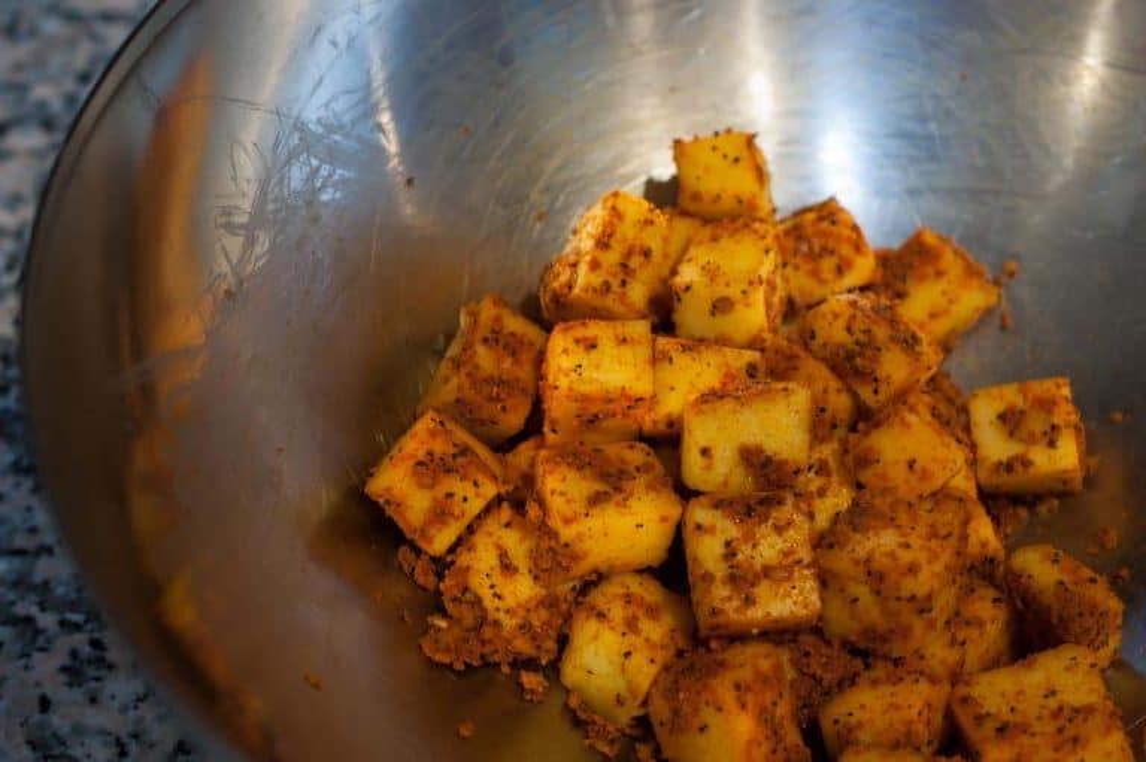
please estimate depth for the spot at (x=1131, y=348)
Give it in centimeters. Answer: The spot at (x=1131, y=348) sits about 32 centimeters away.
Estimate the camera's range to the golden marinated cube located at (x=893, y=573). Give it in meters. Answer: Depth: 0.27 meters.
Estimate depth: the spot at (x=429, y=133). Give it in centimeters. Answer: Its depth is about 31 centimeters.
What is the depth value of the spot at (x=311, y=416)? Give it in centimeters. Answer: I'd say 28 centimeters.
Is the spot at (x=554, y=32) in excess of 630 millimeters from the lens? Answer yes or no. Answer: no
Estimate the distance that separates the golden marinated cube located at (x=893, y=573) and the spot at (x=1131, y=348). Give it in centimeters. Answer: My estimate is 8 centimeters.
